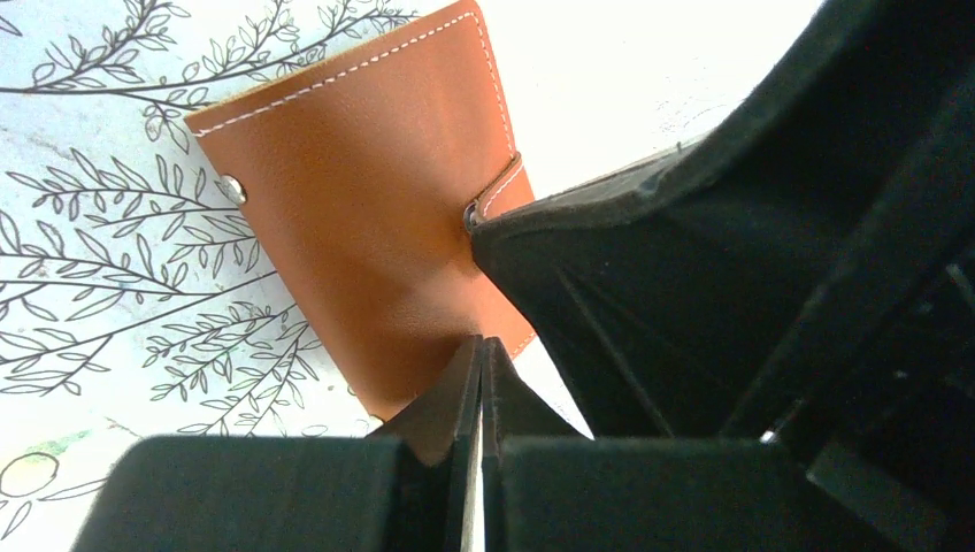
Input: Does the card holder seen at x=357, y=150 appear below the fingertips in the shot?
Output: No.
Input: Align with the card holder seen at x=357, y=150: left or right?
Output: The card holder seen at x=357, y=150 is positioned to the gripper's left.
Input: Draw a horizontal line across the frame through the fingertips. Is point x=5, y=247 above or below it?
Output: Point x=5, y=247 appears above the fingertips in the frame.
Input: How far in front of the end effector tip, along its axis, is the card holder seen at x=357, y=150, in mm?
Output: The remaining forward travel before the fingers are even with the card holder seen at x=357, y=150 is 12 mm.
